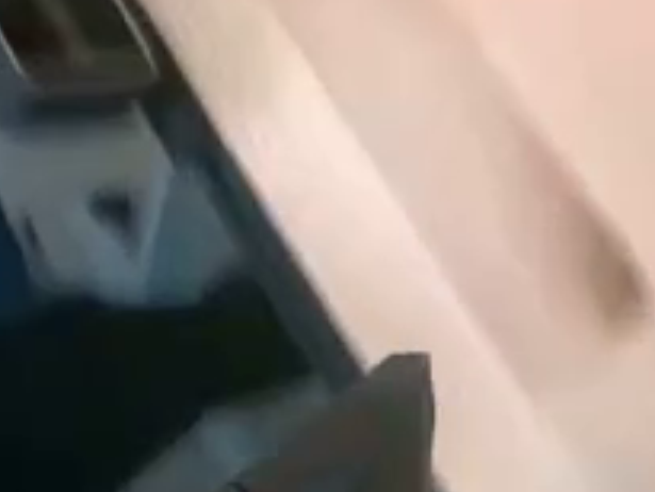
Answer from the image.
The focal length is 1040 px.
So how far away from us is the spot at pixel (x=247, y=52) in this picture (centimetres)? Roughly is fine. 31
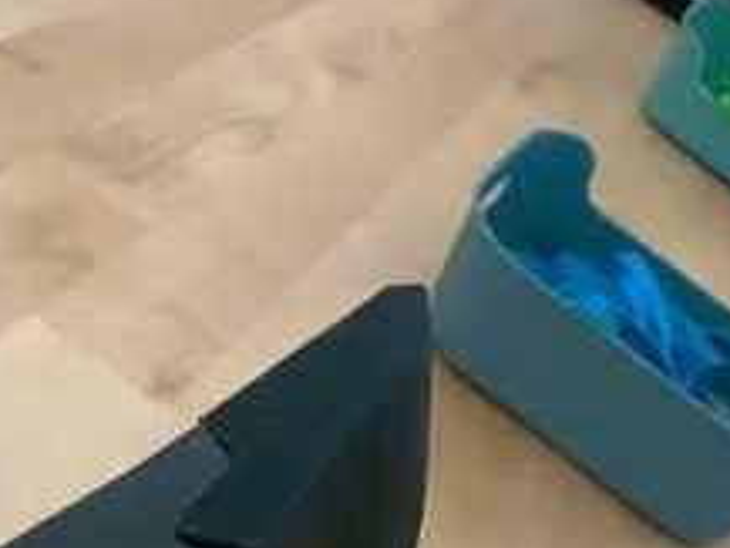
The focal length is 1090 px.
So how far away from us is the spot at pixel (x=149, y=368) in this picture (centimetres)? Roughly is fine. 34
